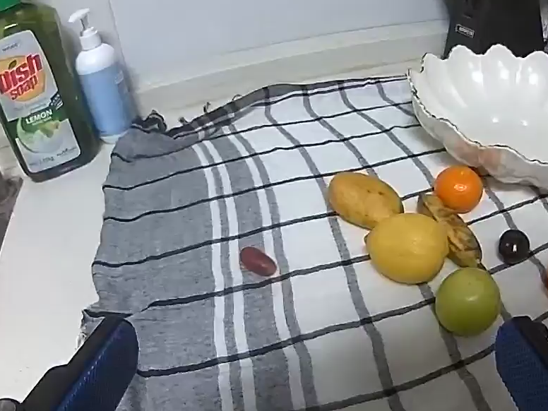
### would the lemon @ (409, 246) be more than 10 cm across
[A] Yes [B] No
[B]

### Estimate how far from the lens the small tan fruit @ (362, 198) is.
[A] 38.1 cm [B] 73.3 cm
[A]

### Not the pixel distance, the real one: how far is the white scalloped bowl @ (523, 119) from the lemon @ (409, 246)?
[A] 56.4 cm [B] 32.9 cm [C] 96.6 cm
[B]

